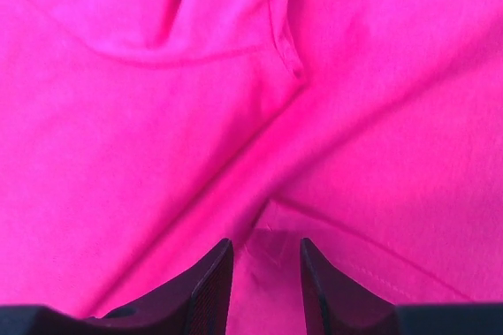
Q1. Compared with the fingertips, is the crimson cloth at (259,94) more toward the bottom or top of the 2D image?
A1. Top.

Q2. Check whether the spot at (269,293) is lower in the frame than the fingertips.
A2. Yes.

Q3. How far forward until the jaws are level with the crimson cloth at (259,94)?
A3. 0.063 metres.

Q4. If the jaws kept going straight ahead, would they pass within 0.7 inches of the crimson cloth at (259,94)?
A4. No.

